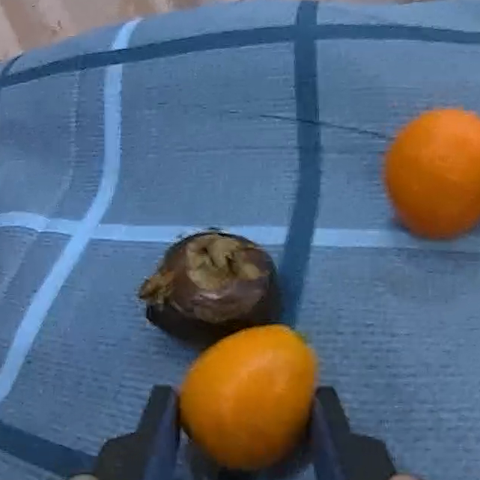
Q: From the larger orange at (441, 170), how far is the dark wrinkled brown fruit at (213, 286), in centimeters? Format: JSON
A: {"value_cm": 8.4}
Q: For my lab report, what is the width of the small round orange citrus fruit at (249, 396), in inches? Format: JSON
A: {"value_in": 1.6}
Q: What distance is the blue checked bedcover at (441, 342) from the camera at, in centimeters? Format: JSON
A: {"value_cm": 13.7}
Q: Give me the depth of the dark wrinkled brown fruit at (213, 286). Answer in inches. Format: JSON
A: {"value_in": 5.6}
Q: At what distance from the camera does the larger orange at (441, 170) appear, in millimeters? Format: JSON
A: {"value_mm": 138}
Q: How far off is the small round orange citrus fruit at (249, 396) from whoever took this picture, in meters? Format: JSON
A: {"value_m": 0.109}
